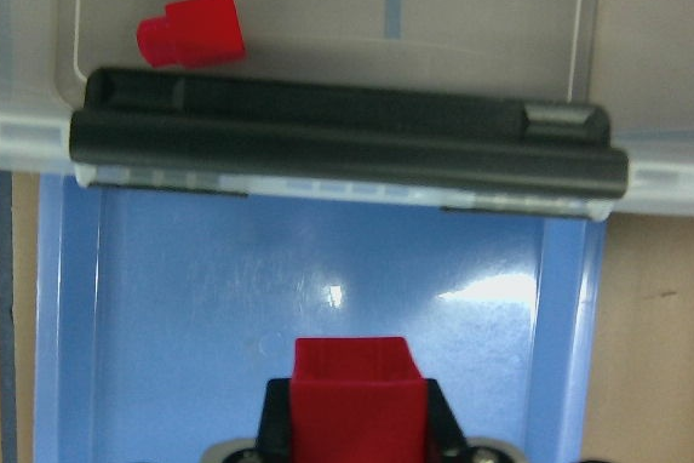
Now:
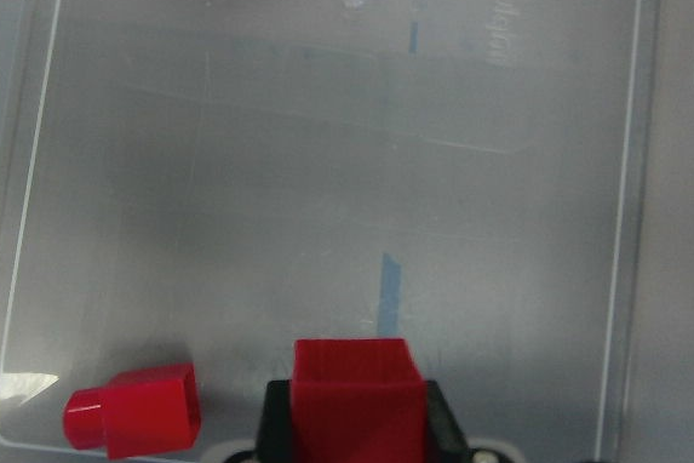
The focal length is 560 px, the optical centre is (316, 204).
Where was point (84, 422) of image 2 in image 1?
[153, 30]
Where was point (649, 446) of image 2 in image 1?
[611, 70]
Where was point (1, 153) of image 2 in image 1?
out of view
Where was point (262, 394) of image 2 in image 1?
[292, 34]
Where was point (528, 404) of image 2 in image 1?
[512, 42]
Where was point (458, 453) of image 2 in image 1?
on the gripper
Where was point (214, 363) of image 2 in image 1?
[252, 8]
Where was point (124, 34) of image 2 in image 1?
out of view
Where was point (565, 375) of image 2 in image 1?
[542, 17]
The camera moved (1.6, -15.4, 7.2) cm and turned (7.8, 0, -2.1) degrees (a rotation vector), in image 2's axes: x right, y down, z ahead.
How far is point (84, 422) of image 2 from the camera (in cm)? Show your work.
Match in image 1: (153, 30)
Lens distortion: small
Without the rotation = (153, 30) rotated by (-7.8, 0, 2.1) degrees = (163, 105)
Shift in y = 105 - 422 = -317 px
Pixels from centre = 105 - 204 = -99 px
Depth = (focal length * move down - pixels from centre * move ahead) / shift = (560 * (-15.4) - (-99) * 7.2) / (-317) = (-8624 - (-712.8)) / (-317) = -7911.2 / (-317) = 25.0 cm
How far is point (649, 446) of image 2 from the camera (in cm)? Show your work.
Match in image 1: (611, 70)
Lens distortion: small
Without the rotation = (611, 70) rotated by (-7.8, 0, 2.1) degrees = (608, 159)
Shift in y = 159 - 446 = -287 px
Pixels from centre = 159 - 204 = -45 px
Depth = (focal length * move down - pixels from centre * move ahead) / shift = (560 * (-15.4) - (-45) * 7.2) / (-287) = (-8624 - (-324)) / (-287) = -8300 / (-287) = 28.9 cm
